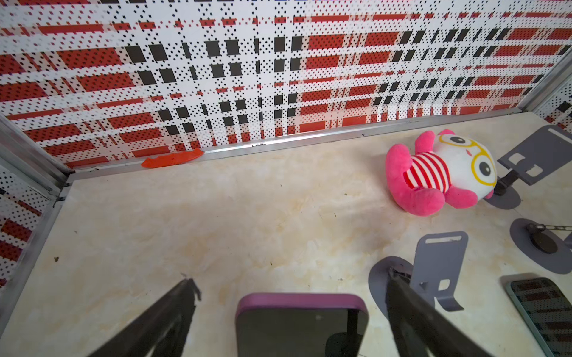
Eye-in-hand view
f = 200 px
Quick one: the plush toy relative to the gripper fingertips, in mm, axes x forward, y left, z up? (231, -258, 58)
